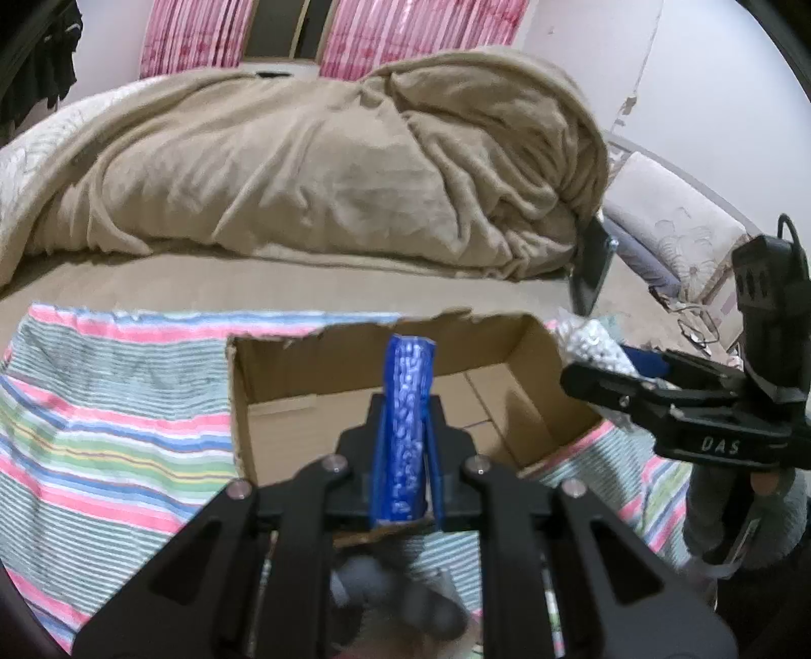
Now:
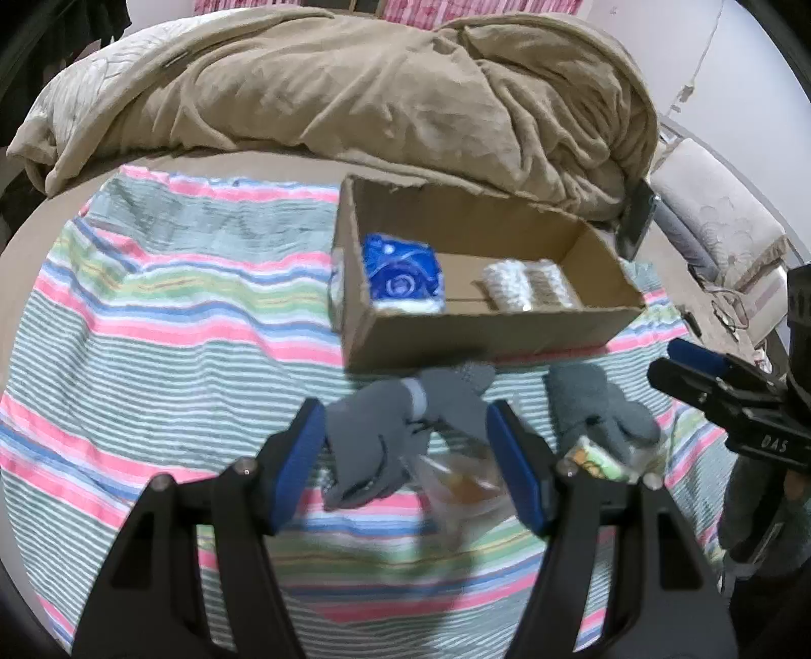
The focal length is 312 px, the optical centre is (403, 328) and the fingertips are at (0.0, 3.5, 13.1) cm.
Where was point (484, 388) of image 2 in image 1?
[409, 562]
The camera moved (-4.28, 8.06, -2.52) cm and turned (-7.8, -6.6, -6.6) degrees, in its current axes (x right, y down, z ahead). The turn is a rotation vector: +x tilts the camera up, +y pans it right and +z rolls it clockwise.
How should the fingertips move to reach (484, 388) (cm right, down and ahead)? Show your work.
In image 1: (409, 562)
Lens distortion: too large to triangulate
Estimated depth ≈ 19.0 cm
Right of the camera ≈ 5.2 cm
Down from the camera ≈ 3.8 cm
Offset = (right, down, depth) - fingertips = (5.2, 3.8, 19.0) - (0.0, 3.5, 13.1) = (5.2, 0.3, 5.9) cm
Between the fingers? no
